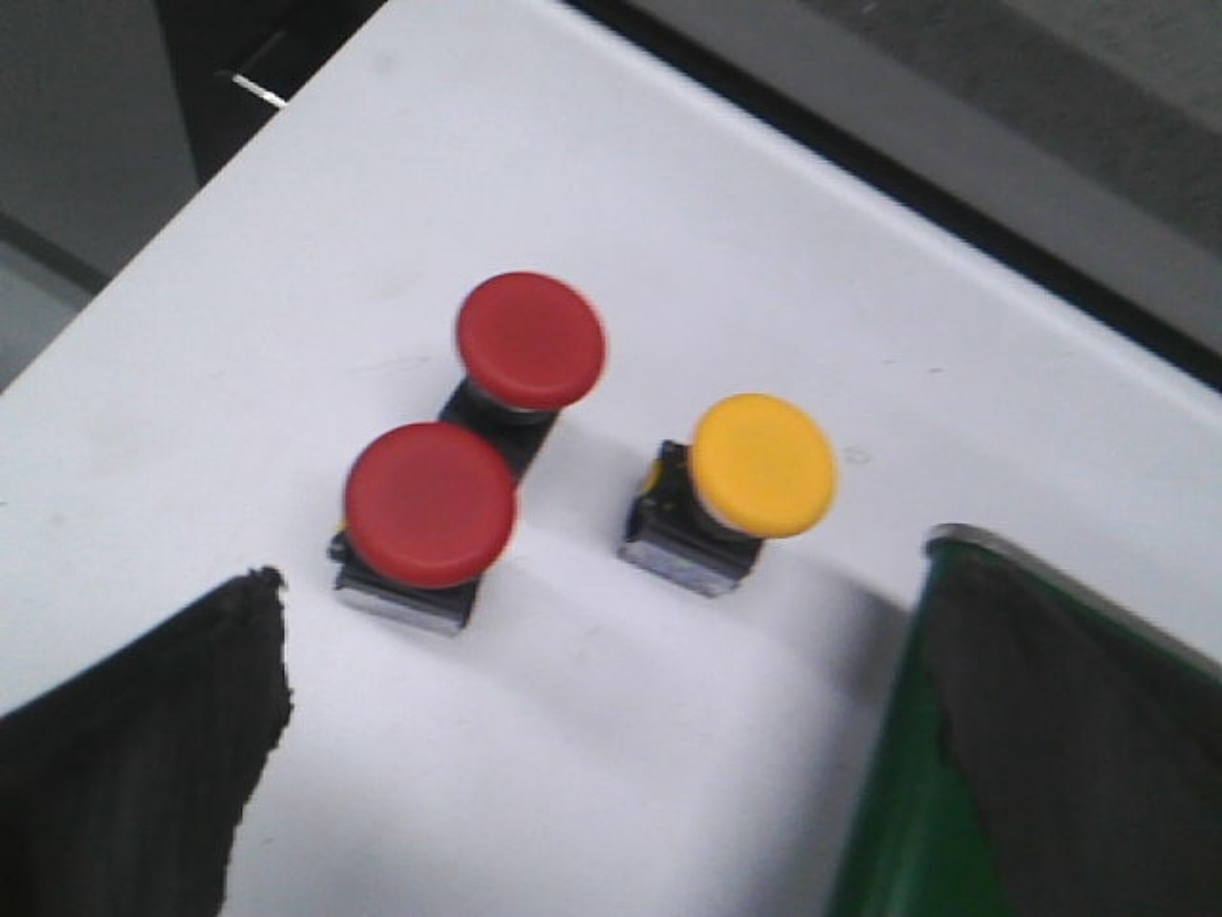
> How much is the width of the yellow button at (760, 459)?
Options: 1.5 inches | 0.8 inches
1.5 inches
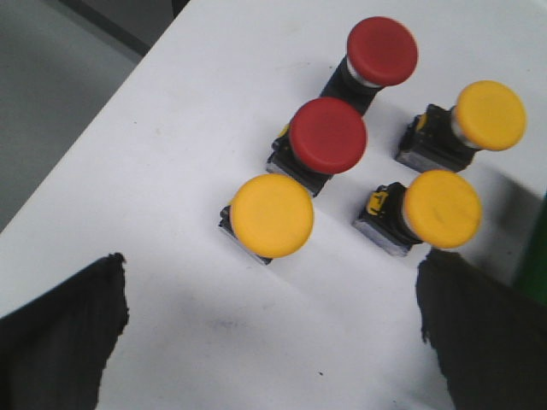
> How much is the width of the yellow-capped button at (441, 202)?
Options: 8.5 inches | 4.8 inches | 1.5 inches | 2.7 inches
1.5 inches
